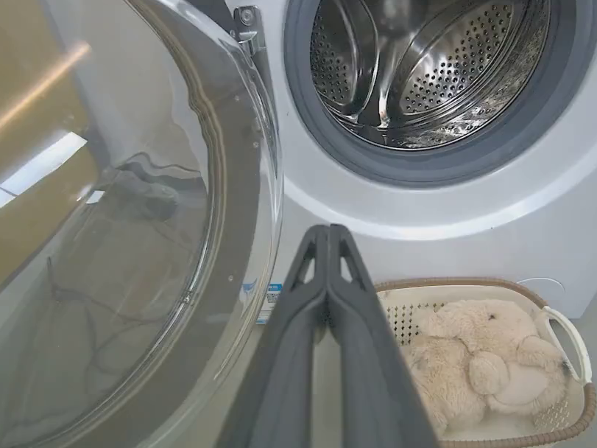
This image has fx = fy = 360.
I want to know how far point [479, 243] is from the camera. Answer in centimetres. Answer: 50.8
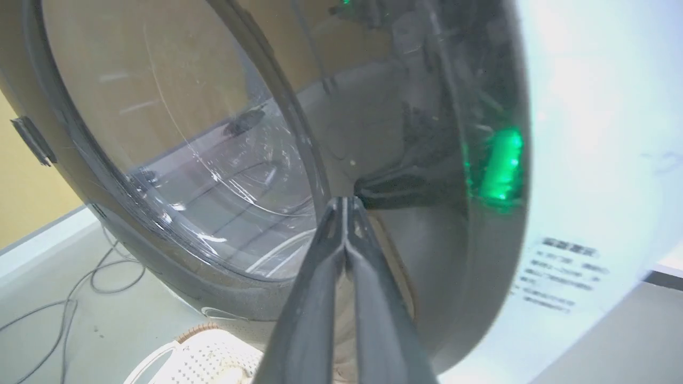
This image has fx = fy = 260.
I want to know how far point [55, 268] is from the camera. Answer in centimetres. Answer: 73.0
